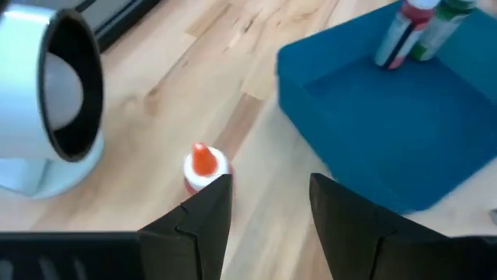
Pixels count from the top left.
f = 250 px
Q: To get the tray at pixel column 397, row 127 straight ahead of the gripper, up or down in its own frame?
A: In the gripper frame, pointing straight at the tray at pixel column 397, row 127 requires the gripper to move down.
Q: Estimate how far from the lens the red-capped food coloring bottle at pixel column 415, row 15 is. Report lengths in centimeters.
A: 26.4 cm from the camera.
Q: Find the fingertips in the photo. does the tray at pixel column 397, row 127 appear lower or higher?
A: The tray at pixel column 397, row 127 is higher in the photo.
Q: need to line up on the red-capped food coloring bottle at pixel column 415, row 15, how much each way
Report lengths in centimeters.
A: The move is 16.4 cm to the right and 9.2 cm up.
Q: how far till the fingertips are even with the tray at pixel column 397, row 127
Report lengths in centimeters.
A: 18.1 cm along the approach axis.
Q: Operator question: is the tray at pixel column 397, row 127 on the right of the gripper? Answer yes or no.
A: Yes.
